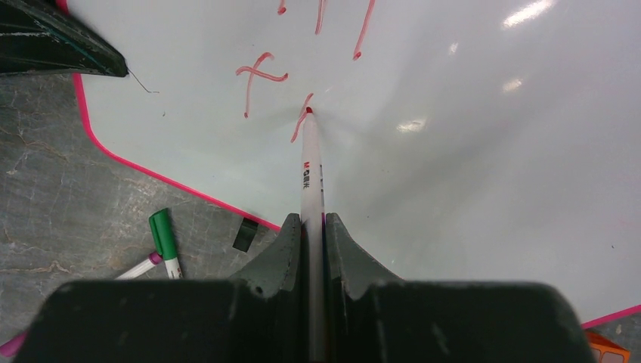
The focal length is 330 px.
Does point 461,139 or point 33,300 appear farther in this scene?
point 33,300

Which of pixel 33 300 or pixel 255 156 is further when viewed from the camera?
pixel 33 300

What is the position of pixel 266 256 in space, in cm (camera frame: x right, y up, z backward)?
(-1.5, -2.1, -9.3)

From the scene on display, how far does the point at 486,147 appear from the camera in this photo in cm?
17.4

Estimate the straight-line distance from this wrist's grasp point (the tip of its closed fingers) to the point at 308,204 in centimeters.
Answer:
1.4

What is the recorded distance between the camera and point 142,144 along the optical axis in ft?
0.769

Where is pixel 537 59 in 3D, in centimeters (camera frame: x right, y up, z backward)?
(9.4, 5.3, -13.9)

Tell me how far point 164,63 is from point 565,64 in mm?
200

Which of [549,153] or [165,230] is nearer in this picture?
[549,153]

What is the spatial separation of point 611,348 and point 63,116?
0.537m

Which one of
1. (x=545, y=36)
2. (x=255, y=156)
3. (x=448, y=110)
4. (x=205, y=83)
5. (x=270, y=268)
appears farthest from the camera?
(x=255, y=156)

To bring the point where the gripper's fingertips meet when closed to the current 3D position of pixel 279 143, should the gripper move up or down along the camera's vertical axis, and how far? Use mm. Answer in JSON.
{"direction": "up", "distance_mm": 42}

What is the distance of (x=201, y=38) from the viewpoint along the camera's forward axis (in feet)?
0.555

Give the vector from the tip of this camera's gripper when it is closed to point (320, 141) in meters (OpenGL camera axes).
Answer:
(0.002, 0.042, -0.048)

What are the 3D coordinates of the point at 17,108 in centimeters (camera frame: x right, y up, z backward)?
(-23.8, 5.9, -25.5)

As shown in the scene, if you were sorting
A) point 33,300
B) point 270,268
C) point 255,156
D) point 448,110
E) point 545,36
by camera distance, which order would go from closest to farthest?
point 270,268 < point 545,36 < point 448,110 < point 255,156 < point 33,300

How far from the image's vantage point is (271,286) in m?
0.070

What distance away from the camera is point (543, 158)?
170 millimetres

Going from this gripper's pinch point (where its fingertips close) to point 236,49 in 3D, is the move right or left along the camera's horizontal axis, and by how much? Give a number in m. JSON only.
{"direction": "left", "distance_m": 0.042}

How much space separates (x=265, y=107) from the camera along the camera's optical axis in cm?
19.0

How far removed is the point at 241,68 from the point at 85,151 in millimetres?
177

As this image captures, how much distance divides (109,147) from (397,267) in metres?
0.243

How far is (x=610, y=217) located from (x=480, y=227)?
0.224ft

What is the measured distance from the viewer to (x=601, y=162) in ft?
0.542

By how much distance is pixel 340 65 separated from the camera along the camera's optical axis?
162mm

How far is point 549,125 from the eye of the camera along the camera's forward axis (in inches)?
6.21

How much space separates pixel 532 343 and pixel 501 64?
0.482ft
